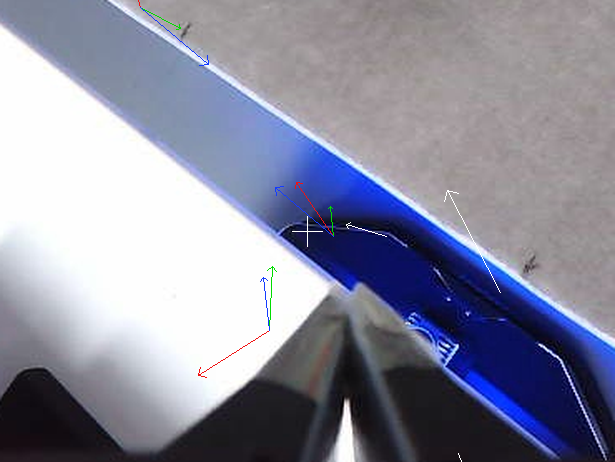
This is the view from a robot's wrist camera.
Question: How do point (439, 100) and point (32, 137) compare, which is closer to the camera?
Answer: Point (439, 100).

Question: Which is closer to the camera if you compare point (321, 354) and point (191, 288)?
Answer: Point (321, 354).

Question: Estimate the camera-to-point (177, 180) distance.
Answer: 395 mm.

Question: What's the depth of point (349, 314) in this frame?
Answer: 120 mm.

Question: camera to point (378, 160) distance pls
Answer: 355 mm.

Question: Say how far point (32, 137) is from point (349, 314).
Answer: 360 mm.

